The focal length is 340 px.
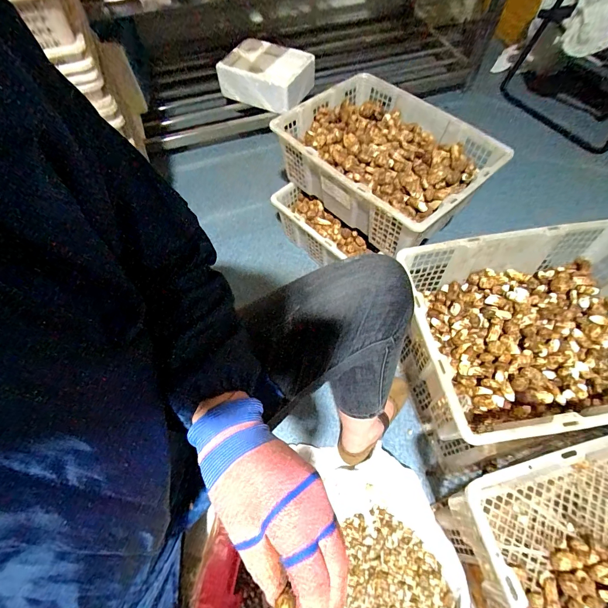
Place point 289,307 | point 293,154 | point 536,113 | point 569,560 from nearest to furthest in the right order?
point 289,307
point 569,560
point 293,154
point 536,113

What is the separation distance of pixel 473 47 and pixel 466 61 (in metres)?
0.053

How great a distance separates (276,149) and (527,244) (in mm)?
976

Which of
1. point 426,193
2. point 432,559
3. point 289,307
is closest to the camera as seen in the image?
point 289,307

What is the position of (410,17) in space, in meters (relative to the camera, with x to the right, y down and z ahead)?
(0.477, -1.279, 1.536)

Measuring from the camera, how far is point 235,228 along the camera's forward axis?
1193 millimetres

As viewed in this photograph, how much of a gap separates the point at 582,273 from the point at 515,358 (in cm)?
27.6

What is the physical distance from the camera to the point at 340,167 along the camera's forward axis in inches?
33.03

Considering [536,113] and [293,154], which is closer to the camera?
[293,154]

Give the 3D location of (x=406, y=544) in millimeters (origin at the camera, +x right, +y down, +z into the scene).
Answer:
(208, 488, 696)

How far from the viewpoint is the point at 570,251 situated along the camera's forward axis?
0.746m

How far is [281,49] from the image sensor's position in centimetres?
137.9

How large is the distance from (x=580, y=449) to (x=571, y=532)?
0.677ft

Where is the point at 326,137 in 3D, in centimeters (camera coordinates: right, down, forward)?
(6.1, -44.9, 92.5)

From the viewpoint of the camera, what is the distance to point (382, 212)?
749 mm

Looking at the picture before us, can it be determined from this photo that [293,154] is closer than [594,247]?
No

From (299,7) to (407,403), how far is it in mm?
1849

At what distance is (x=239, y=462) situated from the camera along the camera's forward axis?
0.231m

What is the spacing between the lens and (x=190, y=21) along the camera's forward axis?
4.790 feet

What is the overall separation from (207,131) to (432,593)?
65.84 inches

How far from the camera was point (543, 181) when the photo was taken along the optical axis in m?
1.205

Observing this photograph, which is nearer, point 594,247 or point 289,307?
point 289,307

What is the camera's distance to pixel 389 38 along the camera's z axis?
5.206 ft
